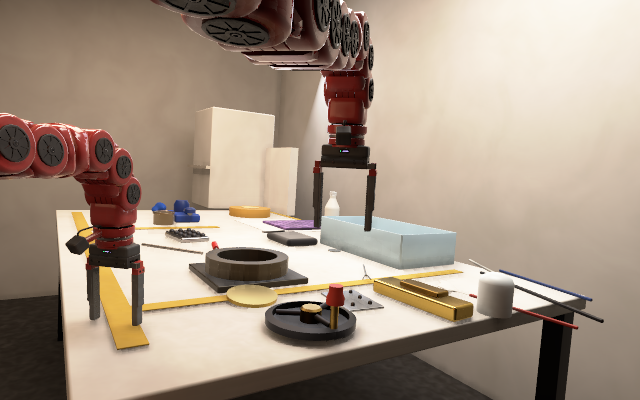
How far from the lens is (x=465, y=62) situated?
7.197 ft

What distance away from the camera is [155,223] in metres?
2.036

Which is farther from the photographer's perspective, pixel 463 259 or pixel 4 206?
pixel 4 206

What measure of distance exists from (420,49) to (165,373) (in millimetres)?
2326

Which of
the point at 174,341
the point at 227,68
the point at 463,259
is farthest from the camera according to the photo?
the point at 227,68

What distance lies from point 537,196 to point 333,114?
59.07 inches

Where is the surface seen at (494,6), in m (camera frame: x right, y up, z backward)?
(0.862, 0.956, -2.054)

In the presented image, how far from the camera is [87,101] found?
10.236 ft

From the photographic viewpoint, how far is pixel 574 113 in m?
1.731

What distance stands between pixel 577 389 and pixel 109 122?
3369mm

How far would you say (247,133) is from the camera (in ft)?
9.889

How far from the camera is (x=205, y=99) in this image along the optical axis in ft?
11.787

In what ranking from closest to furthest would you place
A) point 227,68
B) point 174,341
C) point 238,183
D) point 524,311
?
point 174,341 → point 524,311 → point 238,183 → point 227,68

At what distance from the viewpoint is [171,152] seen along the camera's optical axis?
3.481 meters

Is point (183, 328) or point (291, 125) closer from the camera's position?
point (183, 328)

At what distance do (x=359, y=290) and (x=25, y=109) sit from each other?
9.702 ft

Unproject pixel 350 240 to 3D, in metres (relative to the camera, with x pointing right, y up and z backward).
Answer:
(0.119, -0.158, -1.623)

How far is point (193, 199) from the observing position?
126.39 inches

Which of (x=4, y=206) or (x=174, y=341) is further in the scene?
(x=4, y=206)

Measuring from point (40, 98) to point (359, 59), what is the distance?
3.152 m

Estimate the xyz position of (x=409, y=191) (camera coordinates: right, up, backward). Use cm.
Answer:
(54.3, 5.2, -252.1)

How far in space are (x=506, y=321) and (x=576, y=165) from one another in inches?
40.86

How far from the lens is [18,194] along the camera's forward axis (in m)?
2.945
